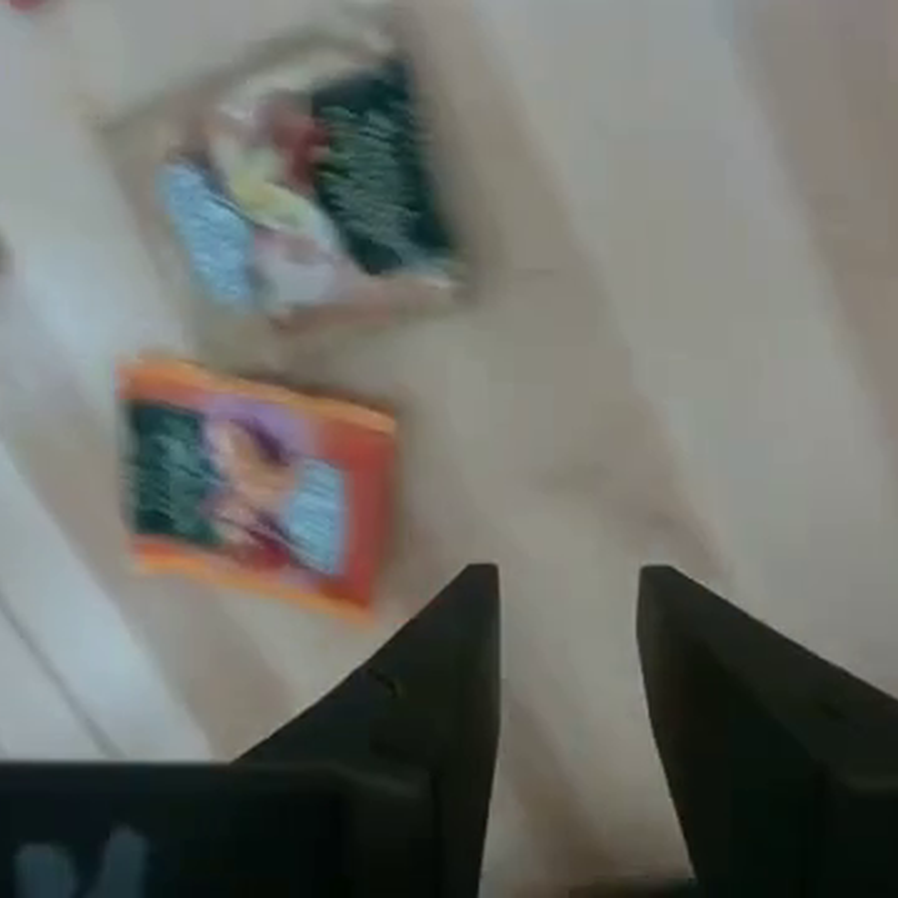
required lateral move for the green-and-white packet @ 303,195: left
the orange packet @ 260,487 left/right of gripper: left
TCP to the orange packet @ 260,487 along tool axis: 0.11 m
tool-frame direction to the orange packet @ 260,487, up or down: down
